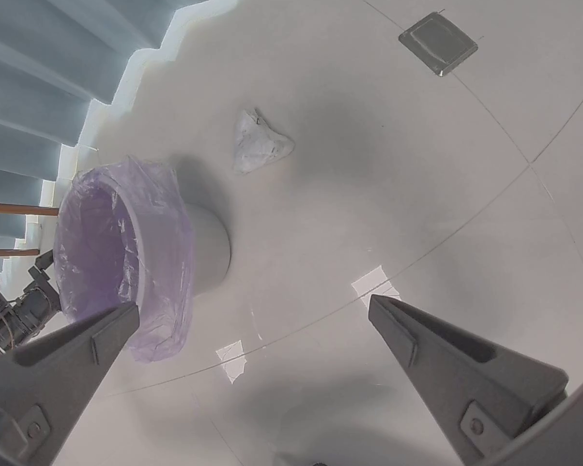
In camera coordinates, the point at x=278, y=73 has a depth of 44.1 cm.
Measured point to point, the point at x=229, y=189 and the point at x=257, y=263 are 15.4 cm apart.
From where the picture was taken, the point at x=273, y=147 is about 38.1 cm away.
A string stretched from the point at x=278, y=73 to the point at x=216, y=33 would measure 23.4 cm.
